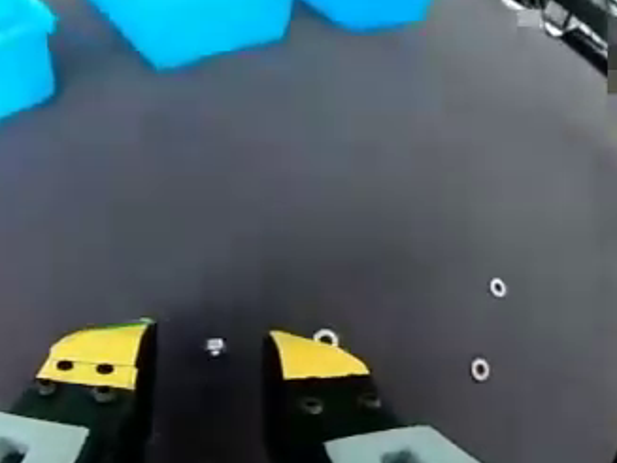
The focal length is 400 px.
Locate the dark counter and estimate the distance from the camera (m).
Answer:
(351, 189), 0.205 m

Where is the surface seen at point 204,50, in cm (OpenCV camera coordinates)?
(-6.6, -12.0, 23.9)

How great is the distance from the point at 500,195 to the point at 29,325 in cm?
25.8

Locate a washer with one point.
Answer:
[325,337]

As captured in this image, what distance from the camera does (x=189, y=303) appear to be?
0.15 meters

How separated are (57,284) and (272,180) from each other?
111 mm

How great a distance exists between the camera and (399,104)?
265mm

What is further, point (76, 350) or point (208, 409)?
point (208, 409)

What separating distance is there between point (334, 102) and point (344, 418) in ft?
0.68

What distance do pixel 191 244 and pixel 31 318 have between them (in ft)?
0.24

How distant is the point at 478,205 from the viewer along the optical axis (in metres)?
0.22

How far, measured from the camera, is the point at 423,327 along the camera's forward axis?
16.9cm

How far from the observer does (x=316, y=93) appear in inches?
9.81

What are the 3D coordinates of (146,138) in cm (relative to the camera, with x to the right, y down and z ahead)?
(-8.4, -4.7, 19.2)

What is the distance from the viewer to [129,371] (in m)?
0.08

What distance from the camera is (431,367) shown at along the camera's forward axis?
0.16 meters

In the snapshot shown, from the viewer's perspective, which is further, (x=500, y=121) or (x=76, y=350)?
(x=500, y=121)

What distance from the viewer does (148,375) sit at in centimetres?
9.5

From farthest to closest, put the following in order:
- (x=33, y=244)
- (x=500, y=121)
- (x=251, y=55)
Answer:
(x=500, y=121) > (x=251, y=55) > (x=33, y=244)
